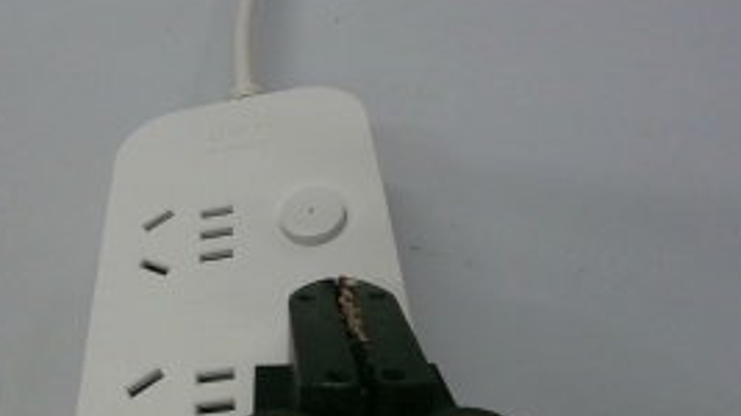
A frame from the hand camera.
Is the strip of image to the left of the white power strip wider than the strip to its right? no
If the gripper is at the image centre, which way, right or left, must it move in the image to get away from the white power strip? right
